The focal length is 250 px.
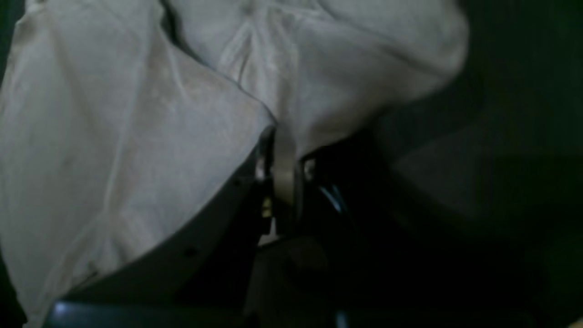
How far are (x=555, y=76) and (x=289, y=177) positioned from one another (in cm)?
10.2

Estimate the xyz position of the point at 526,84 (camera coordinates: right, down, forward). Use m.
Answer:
(0.088, -0.030, 0.093)

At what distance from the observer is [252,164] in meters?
0.093

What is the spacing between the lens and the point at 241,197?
0.078 m

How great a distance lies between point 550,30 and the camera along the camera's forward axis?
87mm

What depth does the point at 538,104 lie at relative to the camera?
9.2cm

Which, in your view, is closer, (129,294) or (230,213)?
(129,294)

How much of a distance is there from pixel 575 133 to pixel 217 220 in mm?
125

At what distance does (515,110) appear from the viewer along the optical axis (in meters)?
0.095

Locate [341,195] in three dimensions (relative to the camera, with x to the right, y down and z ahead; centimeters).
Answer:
(1.5, 0.9, 7.5)

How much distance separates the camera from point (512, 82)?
9.5cm

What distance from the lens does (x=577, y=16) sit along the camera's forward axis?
83 millimetres

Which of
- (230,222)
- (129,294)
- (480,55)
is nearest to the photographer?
(129,294)

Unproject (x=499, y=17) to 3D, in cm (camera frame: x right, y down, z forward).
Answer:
(8.0, -5.6, 9.4)

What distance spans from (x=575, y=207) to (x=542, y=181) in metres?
0.013

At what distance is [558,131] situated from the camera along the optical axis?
8.9 cm

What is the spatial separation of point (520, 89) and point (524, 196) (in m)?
0.041

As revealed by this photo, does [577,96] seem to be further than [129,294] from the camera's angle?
Yes

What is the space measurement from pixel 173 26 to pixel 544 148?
19.6 cm

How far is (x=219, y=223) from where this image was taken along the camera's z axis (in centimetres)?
6.7

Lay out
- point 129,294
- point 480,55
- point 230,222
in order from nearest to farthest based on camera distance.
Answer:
point 129,294 → point 230,222 → point 480,55

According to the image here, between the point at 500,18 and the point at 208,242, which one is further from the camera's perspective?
the point at 500,18
